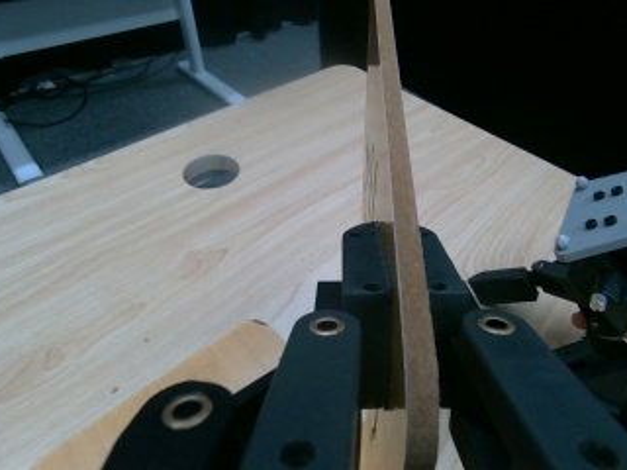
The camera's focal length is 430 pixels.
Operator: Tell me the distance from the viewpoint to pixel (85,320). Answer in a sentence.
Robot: The estimated depth of pixel (85,320) from the camera is 28.2 cm.
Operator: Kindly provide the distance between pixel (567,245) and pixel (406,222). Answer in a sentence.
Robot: The direct distance between pixel (567,245) and pixel (406,222) works out to 11.5 cm.
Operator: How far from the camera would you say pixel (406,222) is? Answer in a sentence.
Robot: Along the camera's viewing axis, pixel (406,222) is 8.1 cm out.
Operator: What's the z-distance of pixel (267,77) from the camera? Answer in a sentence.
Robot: Seen from the camera, pixel (267,77) lies at a depth of 177.6 cm.
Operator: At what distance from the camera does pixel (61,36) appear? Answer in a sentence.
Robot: The camera is separated from pixel (61,36) by 141.1 cm.
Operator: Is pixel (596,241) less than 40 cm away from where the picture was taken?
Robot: Yes.
